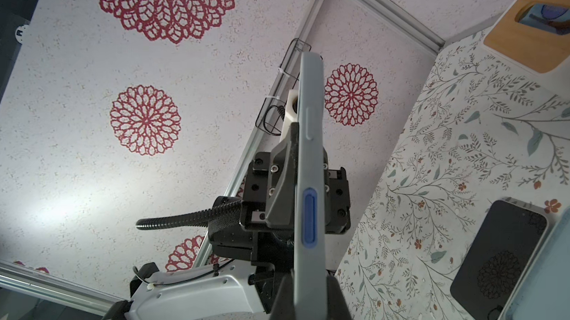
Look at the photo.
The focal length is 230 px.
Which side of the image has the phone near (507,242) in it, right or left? right
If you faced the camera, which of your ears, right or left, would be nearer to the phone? left
